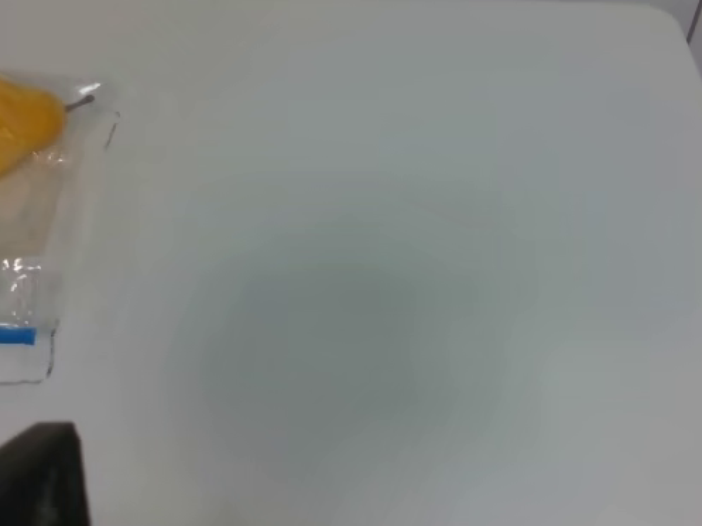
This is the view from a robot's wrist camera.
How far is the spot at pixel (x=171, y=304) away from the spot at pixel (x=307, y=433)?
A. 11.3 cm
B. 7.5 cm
A.
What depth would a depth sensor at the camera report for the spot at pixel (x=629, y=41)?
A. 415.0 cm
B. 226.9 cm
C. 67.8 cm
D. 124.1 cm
C.
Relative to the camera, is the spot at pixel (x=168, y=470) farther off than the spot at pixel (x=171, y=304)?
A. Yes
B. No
B.
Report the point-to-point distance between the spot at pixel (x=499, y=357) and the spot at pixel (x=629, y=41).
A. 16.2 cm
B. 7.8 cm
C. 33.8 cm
C.
